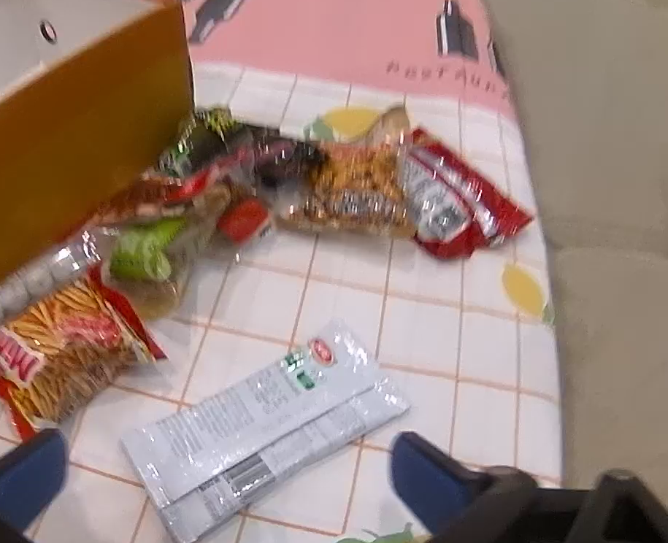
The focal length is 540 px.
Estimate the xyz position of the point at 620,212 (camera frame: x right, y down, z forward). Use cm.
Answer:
(25.1, -5.4, 42.6)

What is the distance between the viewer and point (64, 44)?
1.360 feet

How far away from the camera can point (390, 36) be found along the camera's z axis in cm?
53.7

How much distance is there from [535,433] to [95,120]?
31.9 centimetres

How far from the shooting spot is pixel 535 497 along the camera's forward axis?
3.30 inches

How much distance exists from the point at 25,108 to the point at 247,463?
0.219 metres

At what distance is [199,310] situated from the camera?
1.018 feet

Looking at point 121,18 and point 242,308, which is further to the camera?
point 121,18

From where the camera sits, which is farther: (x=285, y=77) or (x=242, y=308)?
(x=285, y=77)

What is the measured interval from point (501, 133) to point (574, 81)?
0.182 m

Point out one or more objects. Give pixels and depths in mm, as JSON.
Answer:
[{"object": "flat white-and-silver foil packet", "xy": [265, 440], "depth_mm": 255}]

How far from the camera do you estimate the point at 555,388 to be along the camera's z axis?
31.0 cm

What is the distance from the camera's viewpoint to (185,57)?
1.134 feet

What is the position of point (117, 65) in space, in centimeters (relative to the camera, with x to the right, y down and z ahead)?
(-12.5, -12.7, 29.5)

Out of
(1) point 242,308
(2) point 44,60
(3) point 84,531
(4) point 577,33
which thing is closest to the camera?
(3) point 84,531

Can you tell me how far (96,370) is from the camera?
0.258 metres

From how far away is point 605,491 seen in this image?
0.081 meters

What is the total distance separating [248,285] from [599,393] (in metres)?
0.235
